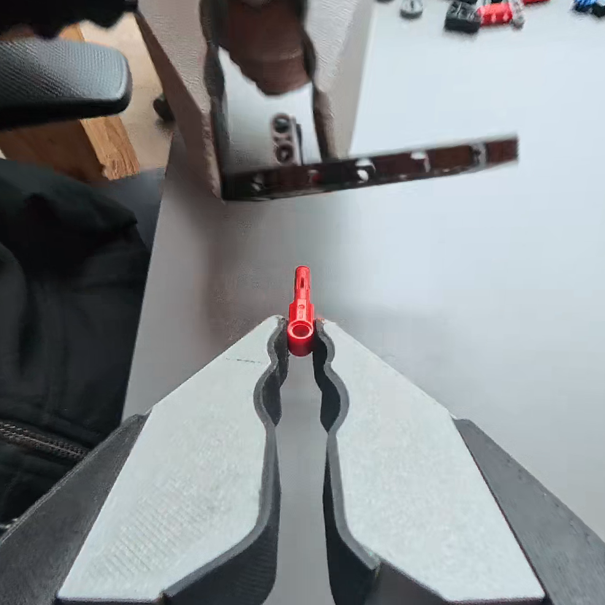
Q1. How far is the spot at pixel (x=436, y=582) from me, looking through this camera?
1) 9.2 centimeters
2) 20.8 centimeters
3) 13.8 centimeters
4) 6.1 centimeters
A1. 4

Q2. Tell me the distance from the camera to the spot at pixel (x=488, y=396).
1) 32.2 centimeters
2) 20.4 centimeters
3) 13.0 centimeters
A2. 2

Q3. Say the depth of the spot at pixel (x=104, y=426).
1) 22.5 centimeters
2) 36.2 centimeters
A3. 1

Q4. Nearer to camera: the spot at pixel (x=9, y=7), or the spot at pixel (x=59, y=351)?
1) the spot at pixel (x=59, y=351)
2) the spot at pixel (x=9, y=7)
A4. 1

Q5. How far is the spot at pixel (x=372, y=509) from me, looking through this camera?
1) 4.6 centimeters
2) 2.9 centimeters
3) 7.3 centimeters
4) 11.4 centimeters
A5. 3

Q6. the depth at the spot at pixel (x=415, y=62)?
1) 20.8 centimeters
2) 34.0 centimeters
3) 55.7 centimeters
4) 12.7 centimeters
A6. 2

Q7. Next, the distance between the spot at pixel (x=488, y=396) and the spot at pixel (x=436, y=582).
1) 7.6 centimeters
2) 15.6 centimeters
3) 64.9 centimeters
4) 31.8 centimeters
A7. 2

